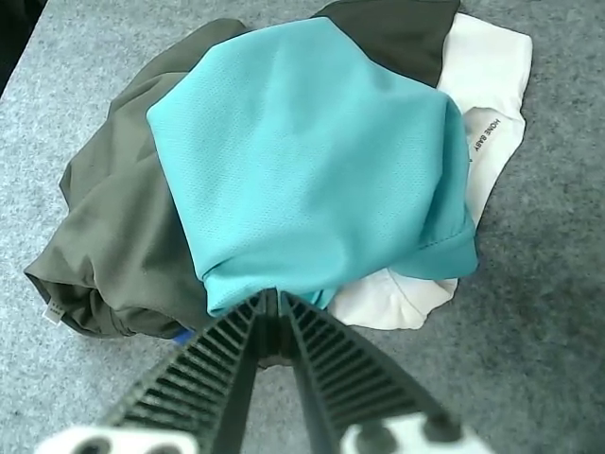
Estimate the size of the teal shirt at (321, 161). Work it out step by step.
Real size ≈ 15.6 cm
Endpoints: (172, 195), (464, 129)
Apparent size = √((464 - 172)² + (195 - 129)²) = 299 px
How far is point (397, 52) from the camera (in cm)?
29.7
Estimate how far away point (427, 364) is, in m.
0.25
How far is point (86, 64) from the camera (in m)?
0.40
